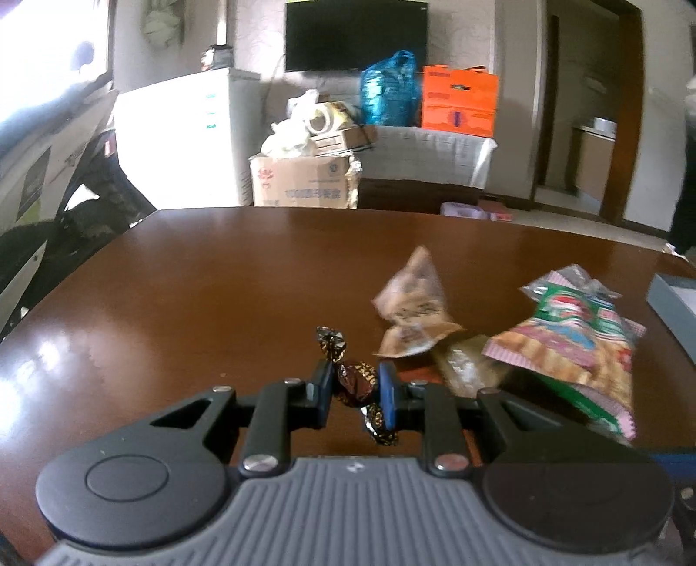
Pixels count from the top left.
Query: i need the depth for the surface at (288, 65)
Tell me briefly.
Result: Looks like 1.80 m.
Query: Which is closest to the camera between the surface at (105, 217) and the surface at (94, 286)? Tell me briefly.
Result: The nearer one is the surface at (94, 286).
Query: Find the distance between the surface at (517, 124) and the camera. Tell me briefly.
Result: It's about 1.88 m away.
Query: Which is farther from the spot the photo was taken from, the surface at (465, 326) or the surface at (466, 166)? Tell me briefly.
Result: I'd go with the surface at (466, 166).
